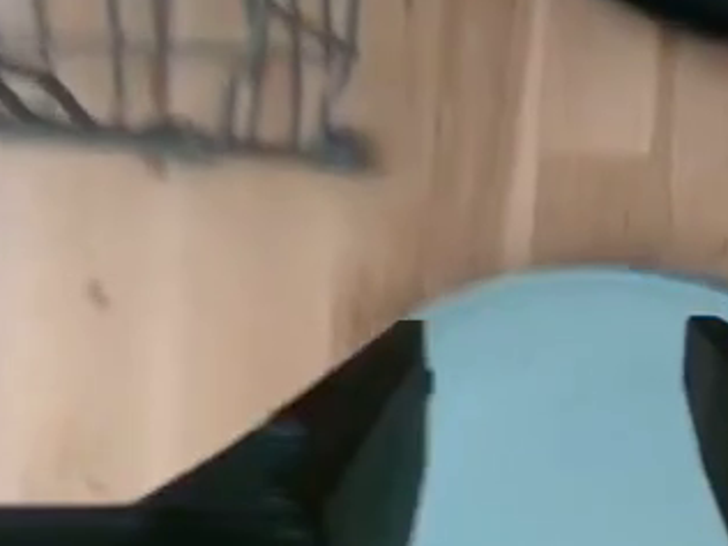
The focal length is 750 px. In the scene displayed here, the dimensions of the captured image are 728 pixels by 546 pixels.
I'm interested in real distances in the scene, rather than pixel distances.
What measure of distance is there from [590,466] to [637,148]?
12.4 centimetres

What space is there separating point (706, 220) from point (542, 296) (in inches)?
2.63

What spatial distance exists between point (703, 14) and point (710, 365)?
7.40 inches

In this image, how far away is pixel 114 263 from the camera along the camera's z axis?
1.246 feet

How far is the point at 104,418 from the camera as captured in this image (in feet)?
1.273

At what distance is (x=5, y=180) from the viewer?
0.406 meters

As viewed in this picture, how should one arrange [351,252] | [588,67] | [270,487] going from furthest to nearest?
[351,252] → [588,67] → [270,487]

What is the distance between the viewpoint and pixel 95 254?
1.261ft

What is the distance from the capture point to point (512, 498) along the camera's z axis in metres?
0.298

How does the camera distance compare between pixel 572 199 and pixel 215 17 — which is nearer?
pixel 572 199

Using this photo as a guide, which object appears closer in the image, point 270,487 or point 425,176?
point 270,487

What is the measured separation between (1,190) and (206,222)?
124 millimetres

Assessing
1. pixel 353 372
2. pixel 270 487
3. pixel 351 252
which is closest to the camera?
pixel 270 487

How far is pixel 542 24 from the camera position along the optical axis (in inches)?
11.02

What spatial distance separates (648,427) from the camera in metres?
0.274

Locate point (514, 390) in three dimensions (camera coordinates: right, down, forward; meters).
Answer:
(0.060, 0.047, 0.294)

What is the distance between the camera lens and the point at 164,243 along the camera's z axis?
0.366 metres

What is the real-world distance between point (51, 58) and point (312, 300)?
183mm

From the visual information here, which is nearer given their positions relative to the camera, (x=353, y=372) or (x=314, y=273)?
(x=353, y=372)

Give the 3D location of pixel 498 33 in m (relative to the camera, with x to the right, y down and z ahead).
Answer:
(0.054, -0.095, 0.288)

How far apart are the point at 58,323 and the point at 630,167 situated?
0.938 ft

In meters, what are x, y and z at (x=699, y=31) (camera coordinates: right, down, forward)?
(0.112, -0.081, 0.232)

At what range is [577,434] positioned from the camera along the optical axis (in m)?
0.286
